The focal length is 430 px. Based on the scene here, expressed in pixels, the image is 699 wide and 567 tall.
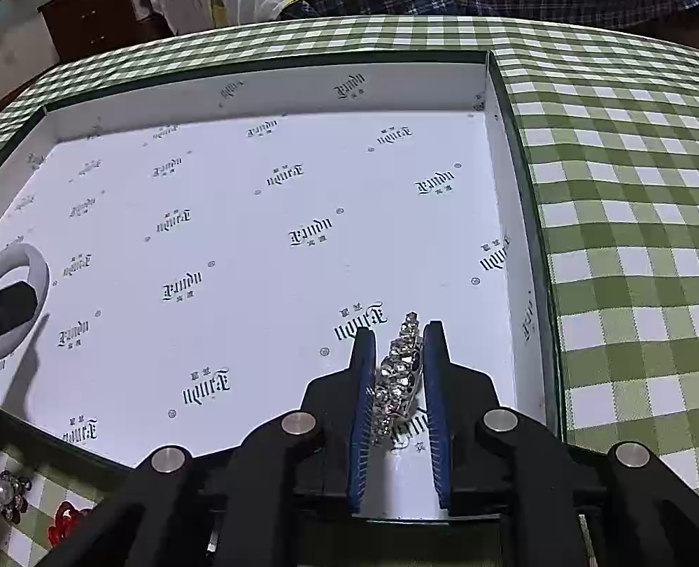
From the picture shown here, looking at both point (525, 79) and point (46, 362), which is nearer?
point (46, 362)

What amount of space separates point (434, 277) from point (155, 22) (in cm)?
232.6

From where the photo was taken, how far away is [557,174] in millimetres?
181

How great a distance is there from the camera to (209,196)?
0.20 metres

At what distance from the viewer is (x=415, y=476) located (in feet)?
0.38

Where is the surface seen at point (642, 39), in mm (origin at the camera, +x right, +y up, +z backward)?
(290, 240, -303)

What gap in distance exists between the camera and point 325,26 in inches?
14.30

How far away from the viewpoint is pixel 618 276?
5.62 inches

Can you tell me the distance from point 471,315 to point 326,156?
0.361 ft

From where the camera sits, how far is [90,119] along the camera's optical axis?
0.26m

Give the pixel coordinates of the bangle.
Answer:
[34, 266]

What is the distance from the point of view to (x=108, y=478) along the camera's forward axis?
4.92 inches

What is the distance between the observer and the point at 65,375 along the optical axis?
0.15m

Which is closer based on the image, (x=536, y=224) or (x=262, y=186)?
(x=536, y=224)

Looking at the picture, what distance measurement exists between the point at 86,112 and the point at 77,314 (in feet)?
0.57

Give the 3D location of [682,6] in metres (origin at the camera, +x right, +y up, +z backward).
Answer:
(0.899, 0.739, -0.718)

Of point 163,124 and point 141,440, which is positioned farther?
point 163,124

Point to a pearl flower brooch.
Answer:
[10, 489]

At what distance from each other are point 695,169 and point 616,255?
0.10 m

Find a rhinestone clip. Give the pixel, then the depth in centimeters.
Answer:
(398, 370), 13.0 centimeters
